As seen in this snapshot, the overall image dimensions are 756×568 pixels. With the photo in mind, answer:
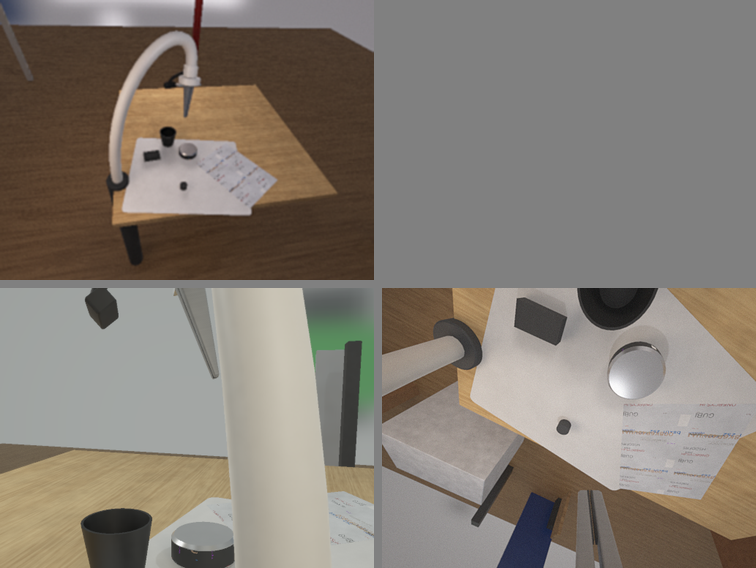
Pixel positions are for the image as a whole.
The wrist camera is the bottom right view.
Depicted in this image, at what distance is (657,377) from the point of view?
0.251 metres

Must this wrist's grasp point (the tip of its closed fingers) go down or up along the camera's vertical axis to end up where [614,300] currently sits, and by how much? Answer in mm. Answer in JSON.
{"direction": "up", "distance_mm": 222}

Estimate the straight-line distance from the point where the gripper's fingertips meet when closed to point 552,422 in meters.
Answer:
0.299

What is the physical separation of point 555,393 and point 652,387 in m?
0.186

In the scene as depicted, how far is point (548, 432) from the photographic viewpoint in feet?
1.429

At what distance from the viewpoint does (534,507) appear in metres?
2.473

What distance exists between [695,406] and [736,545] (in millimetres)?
2271

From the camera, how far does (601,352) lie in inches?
11.09

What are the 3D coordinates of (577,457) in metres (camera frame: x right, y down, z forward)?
(0.025, 0.082, 0.469)

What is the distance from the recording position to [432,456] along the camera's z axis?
3.254 feet

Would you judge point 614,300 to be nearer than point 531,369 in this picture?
Yes

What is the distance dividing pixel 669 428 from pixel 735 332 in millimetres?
172

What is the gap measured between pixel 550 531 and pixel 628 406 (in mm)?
2549

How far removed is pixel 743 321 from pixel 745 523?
546 millimetres

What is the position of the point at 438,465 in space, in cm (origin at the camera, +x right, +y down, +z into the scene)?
(-81.2, 23.4, 104.7)

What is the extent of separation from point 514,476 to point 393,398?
1.566 meters

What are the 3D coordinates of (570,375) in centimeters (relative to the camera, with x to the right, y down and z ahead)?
(0.3, -10.1, 32.1)

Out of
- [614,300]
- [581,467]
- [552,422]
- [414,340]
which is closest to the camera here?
[614,300]

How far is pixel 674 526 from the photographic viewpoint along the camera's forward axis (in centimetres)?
219.4

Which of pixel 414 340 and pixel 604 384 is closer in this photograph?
pixel 604 384

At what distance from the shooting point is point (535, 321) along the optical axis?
0.253 m

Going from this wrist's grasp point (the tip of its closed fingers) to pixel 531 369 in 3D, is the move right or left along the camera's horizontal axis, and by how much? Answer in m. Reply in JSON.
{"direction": "left", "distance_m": 0.088}

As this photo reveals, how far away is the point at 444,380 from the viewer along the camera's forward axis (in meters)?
1.587

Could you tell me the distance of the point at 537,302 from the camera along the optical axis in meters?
0.259

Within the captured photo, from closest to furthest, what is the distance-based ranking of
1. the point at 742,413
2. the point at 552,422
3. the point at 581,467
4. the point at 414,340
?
the point at 742,413 → the point at 552,422 → the point at 581,467 → the point at 414,340

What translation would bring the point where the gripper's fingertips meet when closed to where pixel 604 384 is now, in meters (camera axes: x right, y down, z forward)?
(0.052, -0.129, 0.193)

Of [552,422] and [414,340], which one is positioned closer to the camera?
[552,422]
